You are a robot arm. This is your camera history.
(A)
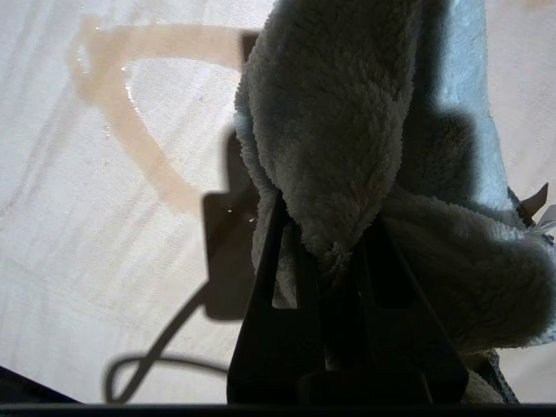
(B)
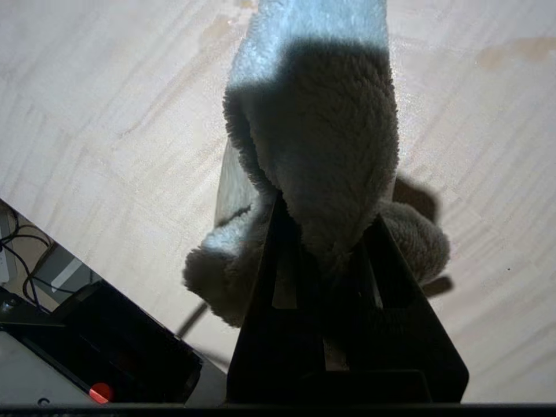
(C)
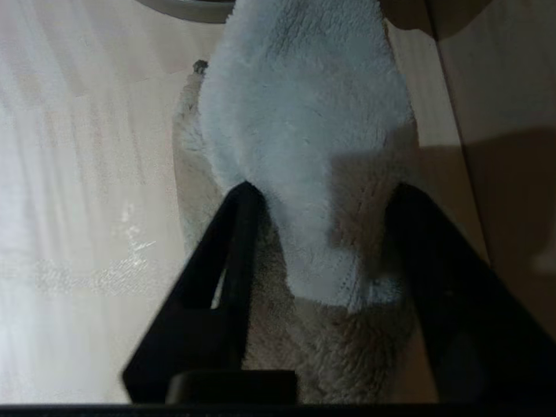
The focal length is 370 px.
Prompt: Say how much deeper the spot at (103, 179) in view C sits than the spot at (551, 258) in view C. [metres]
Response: 0.054 m

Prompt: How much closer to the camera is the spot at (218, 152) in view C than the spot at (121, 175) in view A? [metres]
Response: 0.032 m

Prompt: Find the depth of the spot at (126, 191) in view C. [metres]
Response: 0.180 m

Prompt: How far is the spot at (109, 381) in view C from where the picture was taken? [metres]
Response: 0.179 m

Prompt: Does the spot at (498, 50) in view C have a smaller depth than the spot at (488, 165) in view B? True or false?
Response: true

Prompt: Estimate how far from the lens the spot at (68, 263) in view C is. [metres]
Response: 0.180 m

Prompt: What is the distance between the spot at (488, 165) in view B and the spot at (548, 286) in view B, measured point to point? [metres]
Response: 0.093 m

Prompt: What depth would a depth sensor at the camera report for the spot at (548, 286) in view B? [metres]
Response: 0.234 m

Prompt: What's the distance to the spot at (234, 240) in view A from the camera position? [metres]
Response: 0.171 m

